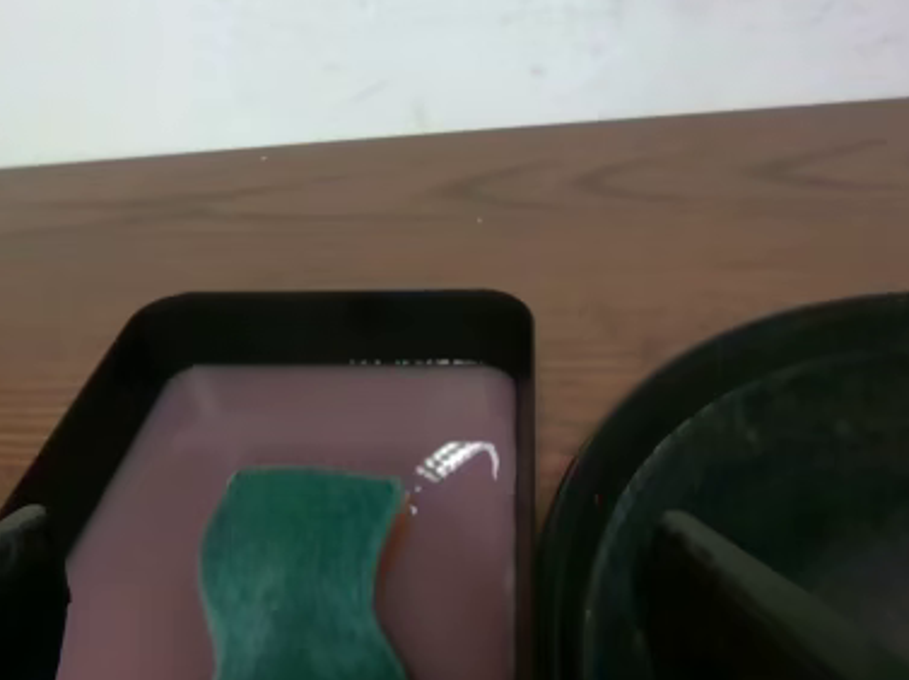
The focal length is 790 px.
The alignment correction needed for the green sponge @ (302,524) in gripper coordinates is 2cm to the left and 12cm down.
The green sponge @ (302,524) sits 18cm from the gripper's fingertips.
